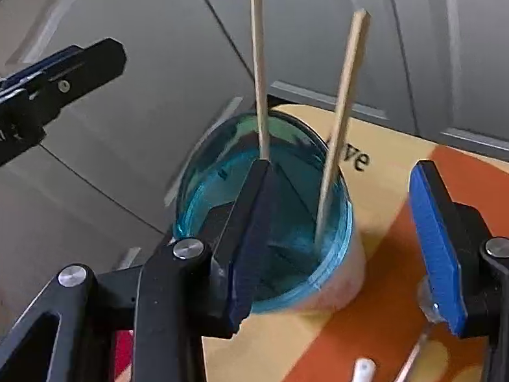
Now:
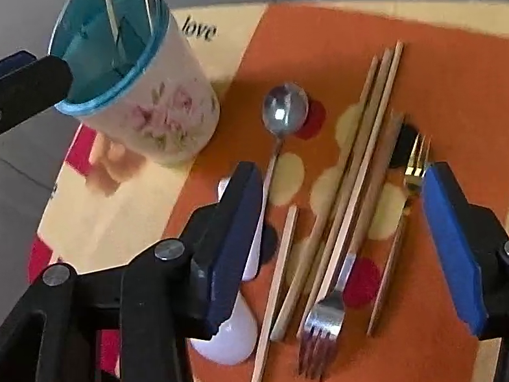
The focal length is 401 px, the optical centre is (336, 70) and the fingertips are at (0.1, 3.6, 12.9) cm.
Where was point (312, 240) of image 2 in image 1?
out of view
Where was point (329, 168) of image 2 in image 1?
[474, 365]
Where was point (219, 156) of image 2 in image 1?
[359, 322]
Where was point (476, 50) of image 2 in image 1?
out of view
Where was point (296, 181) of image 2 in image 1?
[438, 371]
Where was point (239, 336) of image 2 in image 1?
out of view
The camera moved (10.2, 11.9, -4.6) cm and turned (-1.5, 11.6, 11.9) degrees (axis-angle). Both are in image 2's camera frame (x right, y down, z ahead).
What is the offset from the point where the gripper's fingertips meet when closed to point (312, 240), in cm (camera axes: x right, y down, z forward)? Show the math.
Same point in image 1: out of view, so can't triangulate
Estimated depth: about 26.2 cm
Right of the camera: about -1.7 cm
Down from the camera: about 11.9 cm
From the fingertips = (right, down, depth) - fingertips = (-1.7, 11.9, 26.2) - (0.1, 3.6, 12.9) = (-1.8, 8.3, 13.3) cm
Between the fingers? no
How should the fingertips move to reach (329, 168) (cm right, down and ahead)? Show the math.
Same point in image 1: (474, 365)
Lens distortion: too large to triangulate
Estimated depth: about 29.8 cm
Right of the camera = (x - centre x) * depth / focal length = (329 - 336) * 29.8 / 401 = -0.5 cm
Down from the camera = (y - centre y) * depth / focal length = (168 - 70) * 29.8 / 401 = 7.3 cm
From the fingertips = (right, down, depth) - fingertips = (-0.5, 7.3, 29.8) - (0.1, 3.6, 12.9) = (-0.6, 3.7, 16.9) cm
Between the fingers? no
